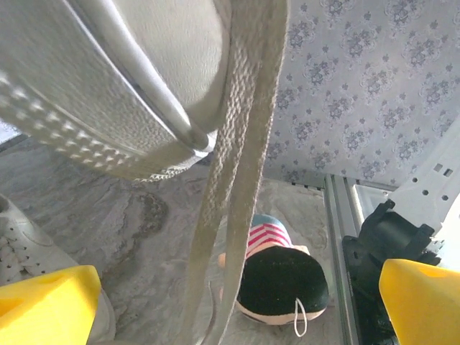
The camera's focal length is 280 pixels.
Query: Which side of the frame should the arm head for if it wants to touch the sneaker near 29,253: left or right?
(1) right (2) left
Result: 2
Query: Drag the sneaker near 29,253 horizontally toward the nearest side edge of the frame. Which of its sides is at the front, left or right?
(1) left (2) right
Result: 1
